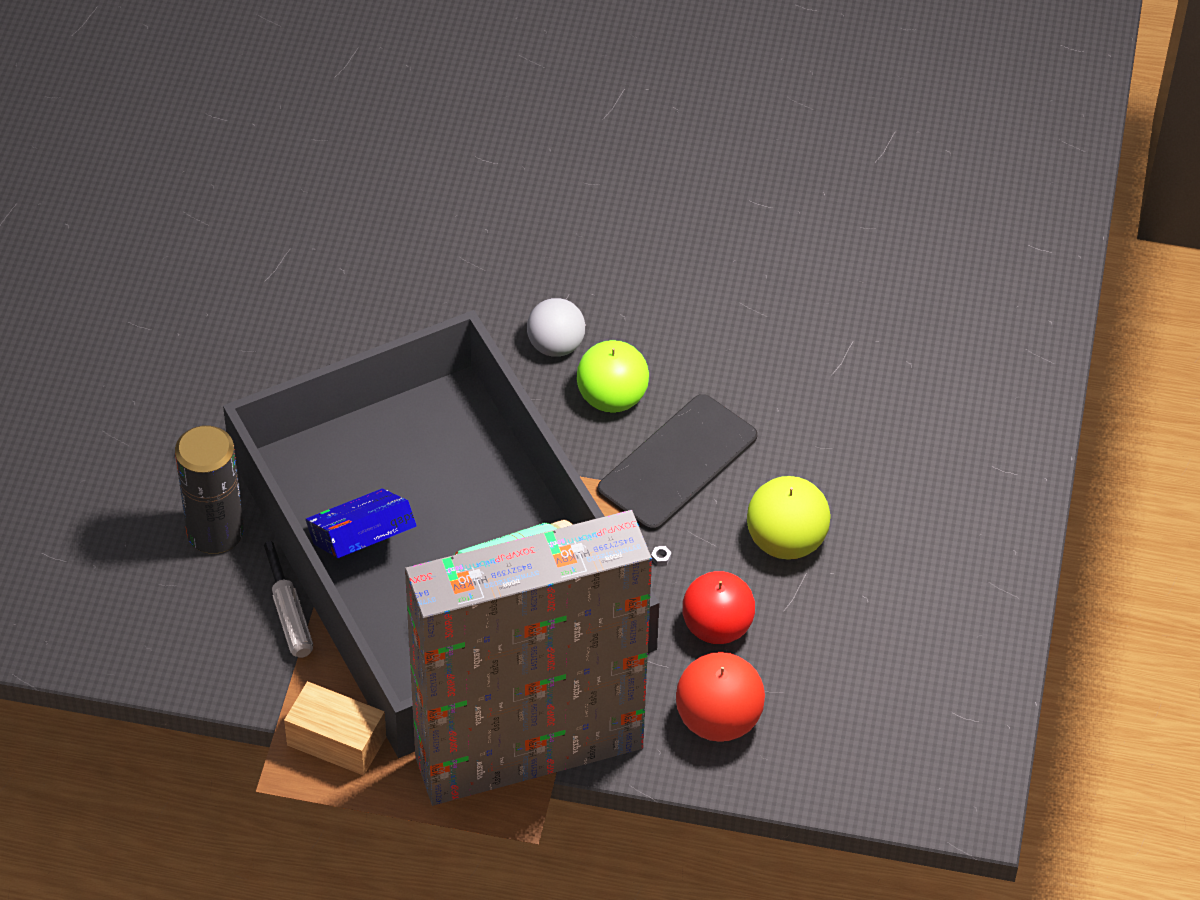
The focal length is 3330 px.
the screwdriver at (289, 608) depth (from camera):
3.04 meters
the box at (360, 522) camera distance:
3.03 meters
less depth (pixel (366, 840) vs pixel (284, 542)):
pixel (284, 542)
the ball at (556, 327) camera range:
3.20 meters
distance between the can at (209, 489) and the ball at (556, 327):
0.40 meters
